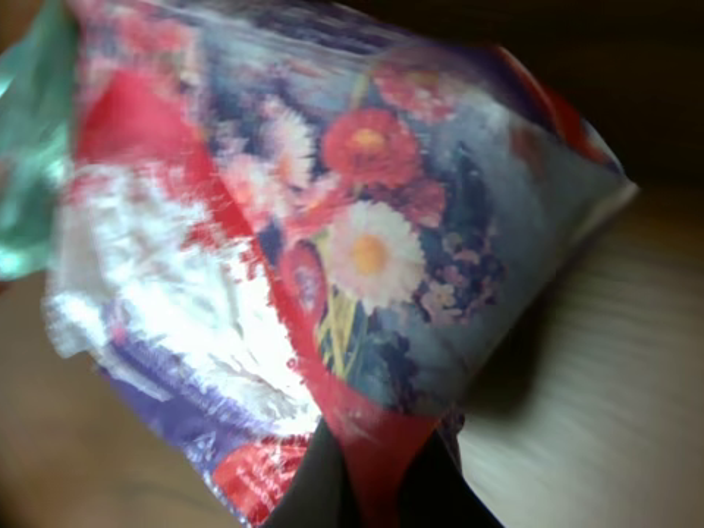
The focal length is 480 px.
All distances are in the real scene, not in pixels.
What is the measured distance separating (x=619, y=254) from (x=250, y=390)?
0.324 ft

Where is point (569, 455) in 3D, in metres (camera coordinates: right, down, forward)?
(0.066, 0.058, 0.142)

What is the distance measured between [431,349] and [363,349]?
0.011 m

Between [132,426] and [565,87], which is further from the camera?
[132,426]

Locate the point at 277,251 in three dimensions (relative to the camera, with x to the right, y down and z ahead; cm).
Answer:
(-1.5, -0.2, 9.5)

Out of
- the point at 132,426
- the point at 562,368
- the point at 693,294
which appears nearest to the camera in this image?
the point at 693,294

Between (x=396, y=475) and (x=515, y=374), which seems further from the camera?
(x=515, y=374)

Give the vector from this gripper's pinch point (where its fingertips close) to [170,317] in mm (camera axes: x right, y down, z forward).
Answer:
(-47, -21, 24)

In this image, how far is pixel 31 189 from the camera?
0.195 metres

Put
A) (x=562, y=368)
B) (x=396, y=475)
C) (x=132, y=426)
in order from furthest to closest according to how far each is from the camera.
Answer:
(x=132, y=426) > (x=562, y=368) > (x=396, y=475)

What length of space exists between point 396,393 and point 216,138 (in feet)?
0.221

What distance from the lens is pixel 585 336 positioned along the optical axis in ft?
0.428

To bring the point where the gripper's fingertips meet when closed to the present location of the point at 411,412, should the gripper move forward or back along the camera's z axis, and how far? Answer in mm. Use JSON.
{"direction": "back", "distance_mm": 21}

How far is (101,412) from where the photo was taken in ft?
0.905

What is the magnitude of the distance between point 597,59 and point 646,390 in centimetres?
8.7

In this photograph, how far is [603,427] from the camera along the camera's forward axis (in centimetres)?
13.5

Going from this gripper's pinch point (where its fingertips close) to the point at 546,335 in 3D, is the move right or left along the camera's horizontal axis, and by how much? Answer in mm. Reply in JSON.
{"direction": "right", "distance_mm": 54}

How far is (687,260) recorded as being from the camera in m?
0.114

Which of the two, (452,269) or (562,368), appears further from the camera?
(562,368)

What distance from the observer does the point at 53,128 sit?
0.177 metres

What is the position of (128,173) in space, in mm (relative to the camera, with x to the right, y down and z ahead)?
(-56, -22, 119)

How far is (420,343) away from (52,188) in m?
0.182

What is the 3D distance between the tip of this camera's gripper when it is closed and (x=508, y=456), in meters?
0.080

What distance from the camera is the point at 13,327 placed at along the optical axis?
0.991 ft

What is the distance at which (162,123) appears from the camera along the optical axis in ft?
0.371

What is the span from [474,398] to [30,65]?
0.641ft

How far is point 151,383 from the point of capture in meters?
0.128
